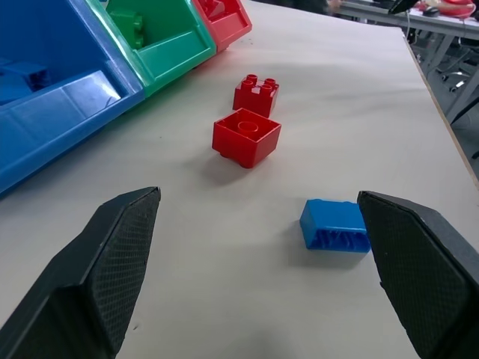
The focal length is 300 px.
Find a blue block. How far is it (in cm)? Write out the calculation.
Position in the image: (333, 226)
Edges: (334, 250), (337, 202)
Apparent size = √((337 − 334)² + (250 − 202)²) = 48 px
Actual size ≈ 2.4 cm
Depth = focal length × actual size / apparent size = 300 × 2.4 / 48 = 15.0 cm
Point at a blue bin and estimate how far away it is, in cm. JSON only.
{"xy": [69, 82], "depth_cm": 15.0}
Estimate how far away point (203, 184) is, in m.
0.175
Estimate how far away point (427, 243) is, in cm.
6.8
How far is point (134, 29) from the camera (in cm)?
26.3
